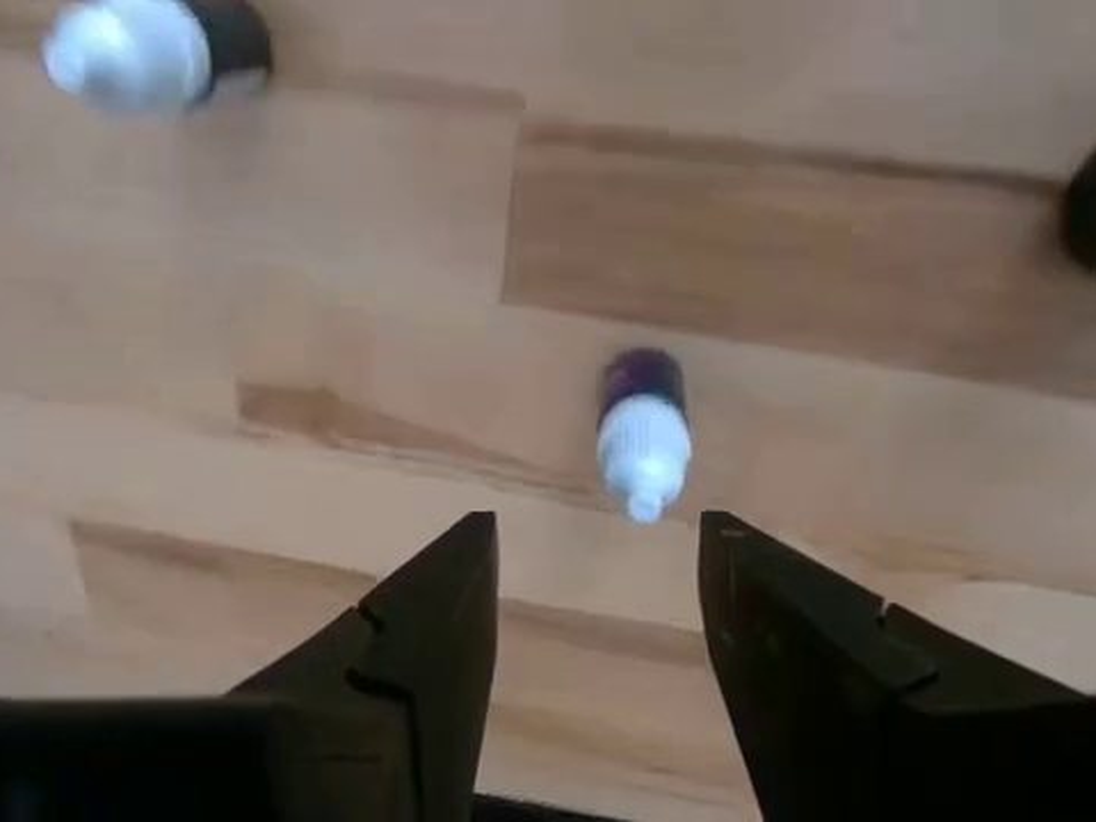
Prompt: Set the gripper width for the small bottle at column 642, row 418: how wide is it (cm)? Reply in plain English.
Response: Somewhere near 1.7 centimetres.

Prompt: i need the depth for the small bottle at column 642, row 418
In cm, please. Reply in plain English.
Response: It's about 14.0 centimetres away.

